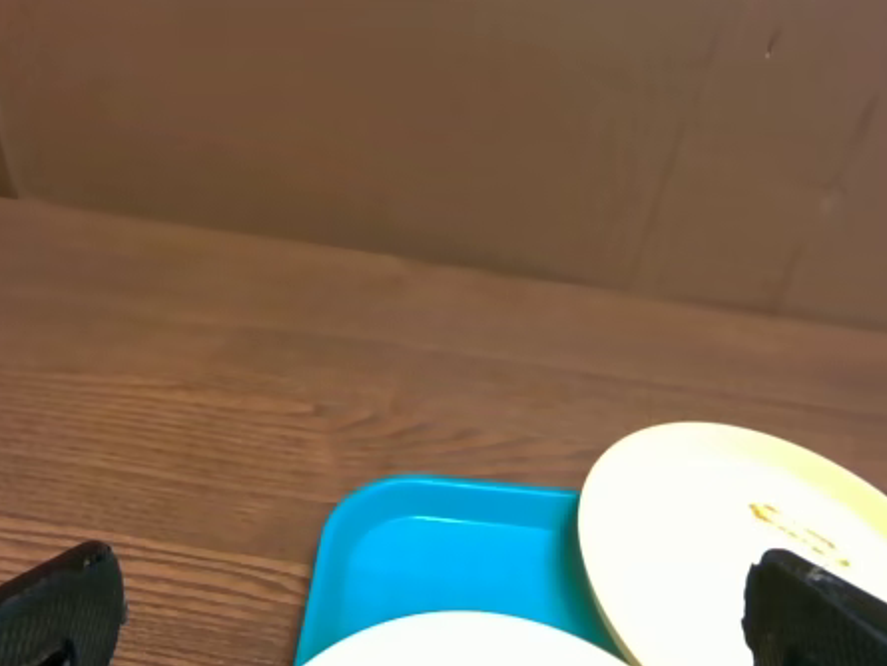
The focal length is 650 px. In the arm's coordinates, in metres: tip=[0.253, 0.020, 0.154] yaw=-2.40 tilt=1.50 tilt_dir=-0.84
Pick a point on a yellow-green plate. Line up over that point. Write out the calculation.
Yellow-green plate: pixel (732, 547)
Spot straight below the gripper: below the picture
Offset right in the picture ≈ 0.172 m
Offset up in the picture ≈ 0.163 m
Picture right, in the arm's axes = (cos(yaw), sin(yaw)) = (cos(-2.40), sin(-2.40)) = (-0.737, -0.675)
Picture up, in the arm's axes = (-sin(yaw), cos(yaw)) = (0.675, -0.737)
Move = offset right × picture right + offset up × picture up = 0.172 × (-0.737, -0.675) + 0.163 × (0.675, -0.737) = (-0.017, -0.236) m
Target = tip + move = (0.253, 0.020) + (-0.017, -0.236) = (0.236, -0.216) m
Distance to move = √((-0.017)² + (-0.236)²) = 0.237 m
Lined up before the move (within 0.02 m)? 0.237 ≥ 0.02, so no
